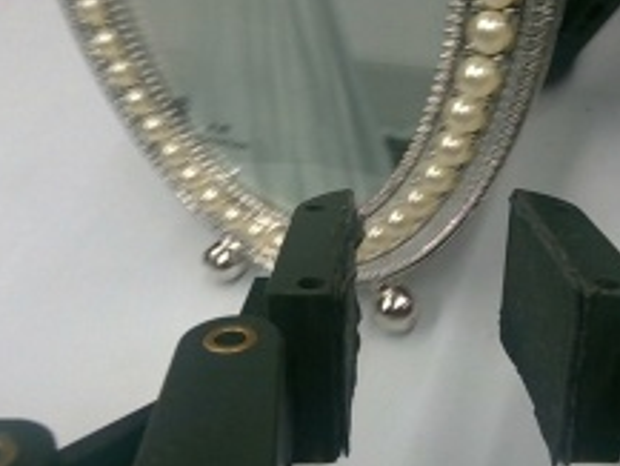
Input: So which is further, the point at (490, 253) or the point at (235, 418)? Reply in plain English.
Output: The farther one is the point at (490, 253).
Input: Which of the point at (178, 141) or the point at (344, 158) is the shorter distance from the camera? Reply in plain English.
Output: The point at (344, 158), it seems.
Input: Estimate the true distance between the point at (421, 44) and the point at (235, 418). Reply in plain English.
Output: About 93 mm.
